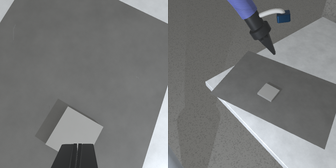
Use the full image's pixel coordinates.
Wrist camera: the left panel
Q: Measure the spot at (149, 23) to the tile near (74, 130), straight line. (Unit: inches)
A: 10.3 in.
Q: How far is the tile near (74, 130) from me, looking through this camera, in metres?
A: 0.315 m.
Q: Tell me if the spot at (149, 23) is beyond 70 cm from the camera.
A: No.
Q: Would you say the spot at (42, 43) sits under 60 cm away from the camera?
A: Yes.
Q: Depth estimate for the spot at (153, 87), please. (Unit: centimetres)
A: 35.7 cm.
